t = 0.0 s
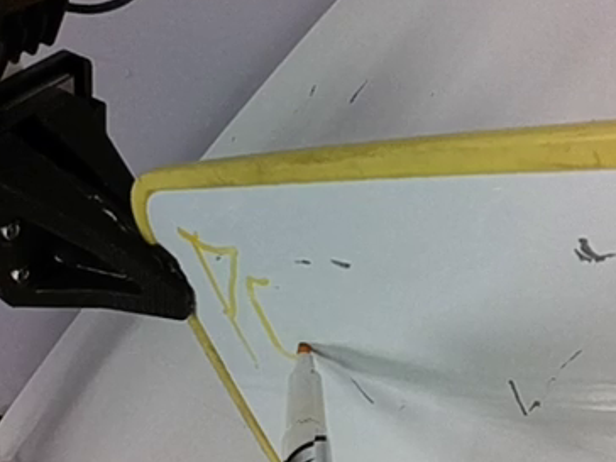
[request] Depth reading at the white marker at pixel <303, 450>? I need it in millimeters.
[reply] 105 mm
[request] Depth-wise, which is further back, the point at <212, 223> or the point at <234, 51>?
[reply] the point at <234, 51>
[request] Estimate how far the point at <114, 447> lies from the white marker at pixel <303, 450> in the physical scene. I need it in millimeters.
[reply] 381 mm
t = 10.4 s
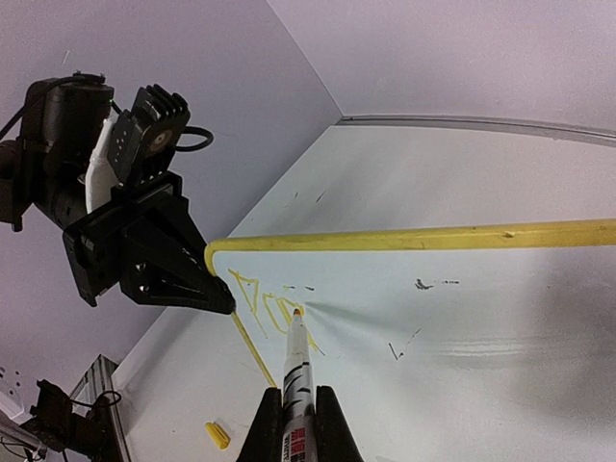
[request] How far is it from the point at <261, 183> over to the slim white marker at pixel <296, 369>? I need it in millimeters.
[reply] 592 mm
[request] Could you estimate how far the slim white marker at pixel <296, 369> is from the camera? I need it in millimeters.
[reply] 107 mm
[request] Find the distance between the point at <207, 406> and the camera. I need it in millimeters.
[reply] 372 mm
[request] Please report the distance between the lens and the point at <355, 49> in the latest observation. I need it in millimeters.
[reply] 545 mm
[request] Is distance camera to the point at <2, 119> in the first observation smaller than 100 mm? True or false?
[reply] false
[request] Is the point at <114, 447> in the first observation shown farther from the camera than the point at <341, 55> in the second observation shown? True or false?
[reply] false
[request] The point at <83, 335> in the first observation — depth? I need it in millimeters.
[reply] 552 mm
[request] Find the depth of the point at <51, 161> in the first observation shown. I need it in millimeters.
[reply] 185 mm
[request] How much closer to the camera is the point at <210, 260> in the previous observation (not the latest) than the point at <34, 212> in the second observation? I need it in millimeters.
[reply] 280 mm
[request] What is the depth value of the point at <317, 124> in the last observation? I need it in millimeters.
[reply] 717 mm
